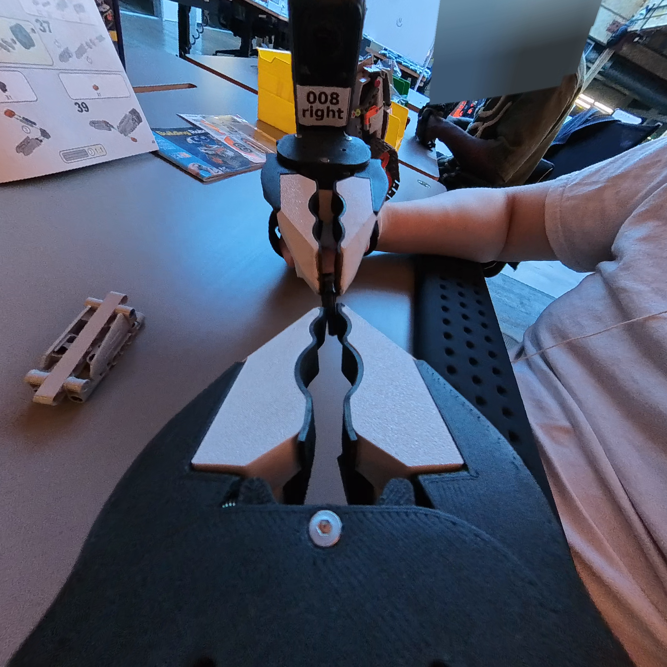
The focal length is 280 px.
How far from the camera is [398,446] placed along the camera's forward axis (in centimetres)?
6.8

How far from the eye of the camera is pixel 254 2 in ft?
9.884

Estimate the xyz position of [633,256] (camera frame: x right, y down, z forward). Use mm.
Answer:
(254, -65, 237)

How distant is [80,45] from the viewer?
259 mm

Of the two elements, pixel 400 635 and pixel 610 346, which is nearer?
pixel 400 635

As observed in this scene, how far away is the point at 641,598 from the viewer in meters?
0.170

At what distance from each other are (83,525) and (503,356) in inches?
12.49

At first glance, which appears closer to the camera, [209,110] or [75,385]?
[75,385]

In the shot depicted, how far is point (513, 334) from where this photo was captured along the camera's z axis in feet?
5.766

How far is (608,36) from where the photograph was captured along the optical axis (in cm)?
468.3

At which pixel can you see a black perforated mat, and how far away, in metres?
(465,361), 0.249 metres

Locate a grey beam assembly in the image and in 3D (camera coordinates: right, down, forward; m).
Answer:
(84, 350), at (-0.133, 0.009, 0.150)

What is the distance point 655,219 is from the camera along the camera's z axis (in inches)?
9.31

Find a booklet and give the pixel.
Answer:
(213, 148)

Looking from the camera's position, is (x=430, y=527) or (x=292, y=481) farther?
(x=292, y=481)

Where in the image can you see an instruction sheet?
(61,90)

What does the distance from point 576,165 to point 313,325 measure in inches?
55.77

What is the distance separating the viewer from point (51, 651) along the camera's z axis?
0.134ft

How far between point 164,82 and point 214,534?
0.746 m

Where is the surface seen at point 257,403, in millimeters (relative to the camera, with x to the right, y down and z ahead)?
(-22, 20, 80)

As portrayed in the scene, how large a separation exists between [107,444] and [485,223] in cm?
39.5
